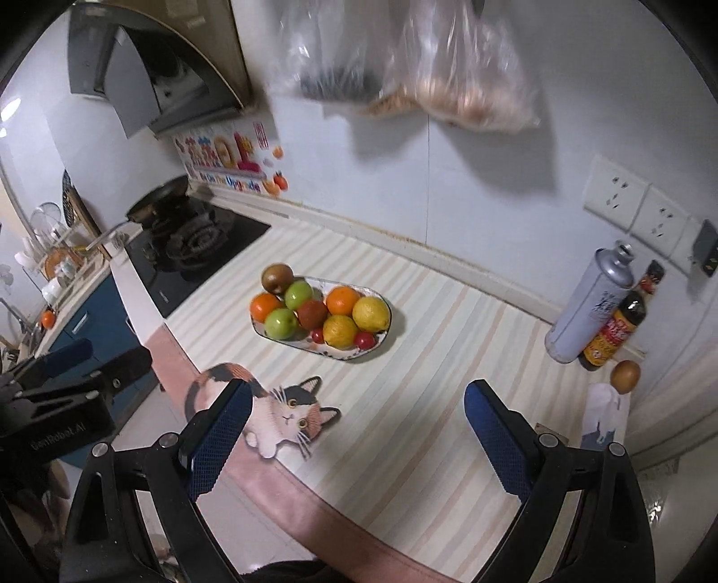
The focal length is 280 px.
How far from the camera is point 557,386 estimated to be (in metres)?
0.383

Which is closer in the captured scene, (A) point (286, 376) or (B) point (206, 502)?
(A) point (286, 376)

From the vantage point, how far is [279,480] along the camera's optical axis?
350 mm

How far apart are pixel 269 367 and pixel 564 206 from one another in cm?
56.7

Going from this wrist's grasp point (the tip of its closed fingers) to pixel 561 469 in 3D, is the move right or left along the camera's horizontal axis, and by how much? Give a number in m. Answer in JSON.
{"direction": "right", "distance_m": 0.057}

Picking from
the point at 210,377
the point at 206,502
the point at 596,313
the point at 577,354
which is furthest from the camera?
the point at 206,502

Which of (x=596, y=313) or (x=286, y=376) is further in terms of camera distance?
(x=286, y=376)

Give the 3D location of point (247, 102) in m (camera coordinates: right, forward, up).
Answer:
(-0.251, 0.475, 0.466)

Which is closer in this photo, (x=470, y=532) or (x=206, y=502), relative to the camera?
(x=470, y=532)

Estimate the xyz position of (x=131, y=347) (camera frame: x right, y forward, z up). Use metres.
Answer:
(-1.205, 1.110, -0.224)

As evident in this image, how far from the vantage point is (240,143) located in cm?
68.7

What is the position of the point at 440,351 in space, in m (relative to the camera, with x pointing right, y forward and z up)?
(0.144, 0.464, -0.081)

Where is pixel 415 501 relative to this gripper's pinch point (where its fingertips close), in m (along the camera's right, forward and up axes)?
(0.081, 0.185, -0.239)

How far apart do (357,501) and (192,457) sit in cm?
35.1

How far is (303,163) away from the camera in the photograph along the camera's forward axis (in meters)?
0.612

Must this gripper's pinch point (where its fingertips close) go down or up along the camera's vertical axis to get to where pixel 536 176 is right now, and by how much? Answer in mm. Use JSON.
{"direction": "up", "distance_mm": 227}

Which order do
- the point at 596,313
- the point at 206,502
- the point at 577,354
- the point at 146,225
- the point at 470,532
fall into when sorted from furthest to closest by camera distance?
the point at 206,502
the point at 146,225
the point at 577,354
the point at 596,313
the point at 470,532

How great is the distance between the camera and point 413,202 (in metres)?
0.508

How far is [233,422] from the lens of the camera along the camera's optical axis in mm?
96

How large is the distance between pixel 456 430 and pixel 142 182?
4.962 ft

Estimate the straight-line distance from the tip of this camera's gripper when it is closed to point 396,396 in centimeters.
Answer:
32.0

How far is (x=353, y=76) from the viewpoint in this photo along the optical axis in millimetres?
283

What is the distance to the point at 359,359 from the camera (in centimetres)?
47.3

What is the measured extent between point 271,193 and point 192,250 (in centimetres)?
29.8

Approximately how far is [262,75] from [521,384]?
2.735ft

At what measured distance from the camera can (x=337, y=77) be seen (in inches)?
11.20

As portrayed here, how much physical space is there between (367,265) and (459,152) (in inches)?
12.65
